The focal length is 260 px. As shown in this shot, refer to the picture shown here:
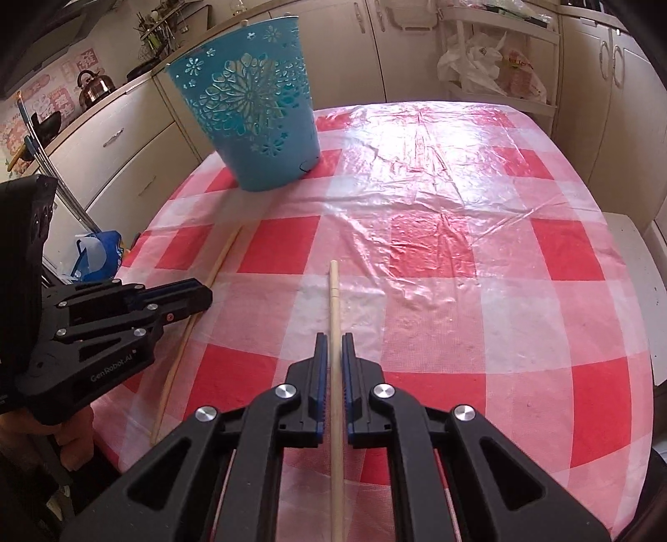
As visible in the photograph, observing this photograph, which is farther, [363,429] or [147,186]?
[147,186]

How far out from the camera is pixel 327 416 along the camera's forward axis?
110 mm

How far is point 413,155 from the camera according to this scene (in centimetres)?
21.9

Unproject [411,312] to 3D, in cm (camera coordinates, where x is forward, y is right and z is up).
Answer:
(13.3, 4.1, -1.8)

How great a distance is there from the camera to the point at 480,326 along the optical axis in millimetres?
118

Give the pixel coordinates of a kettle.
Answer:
[94, 86]

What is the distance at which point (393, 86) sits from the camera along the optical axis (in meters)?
0.773

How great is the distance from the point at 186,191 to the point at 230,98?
183 millimetres

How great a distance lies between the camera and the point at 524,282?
0.407 ft

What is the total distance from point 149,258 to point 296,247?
17.7 centimetres

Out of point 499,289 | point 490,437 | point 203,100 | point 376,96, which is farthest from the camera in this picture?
point 376,96

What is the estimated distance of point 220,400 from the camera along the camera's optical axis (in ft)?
0.413

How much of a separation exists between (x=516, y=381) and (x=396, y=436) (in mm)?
83

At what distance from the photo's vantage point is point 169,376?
5.50 inches

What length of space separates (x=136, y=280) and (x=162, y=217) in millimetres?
100

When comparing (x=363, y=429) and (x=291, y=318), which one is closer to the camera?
(x=363, y=429)

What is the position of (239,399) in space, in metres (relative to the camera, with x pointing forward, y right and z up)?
(0.125, -0.053, -0.067)

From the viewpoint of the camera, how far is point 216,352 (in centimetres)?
14.5
